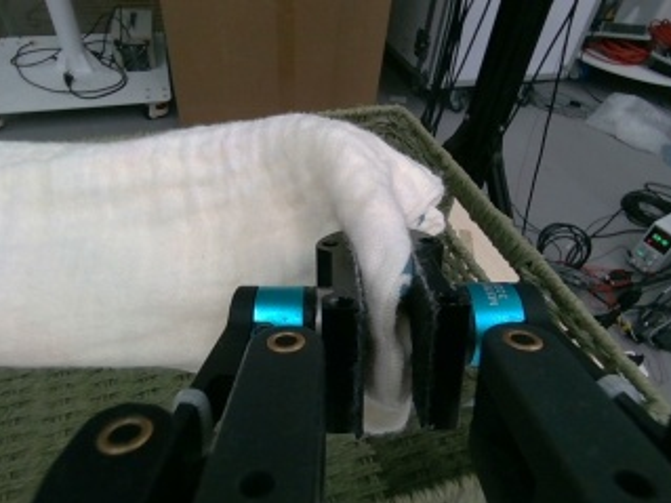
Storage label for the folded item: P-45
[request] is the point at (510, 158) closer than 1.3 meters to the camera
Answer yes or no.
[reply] no
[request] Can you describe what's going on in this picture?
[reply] A black gripper with blue accents is pinching the end of a white cloth over a green woven basket. Behind it are a brown cardboard-like panel, a white stand base and a grey floor with tangled cables.
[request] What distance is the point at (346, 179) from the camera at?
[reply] Roughly 0.114 meters.
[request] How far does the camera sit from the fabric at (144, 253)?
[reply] The depth is 0.145 meters.
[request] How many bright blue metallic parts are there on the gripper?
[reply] There are two bright blue metallic parts on the gripper.
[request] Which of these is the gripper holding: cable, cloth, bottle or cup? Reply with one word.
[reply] Cloth
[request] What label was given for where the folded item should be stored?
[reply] It's P-45.
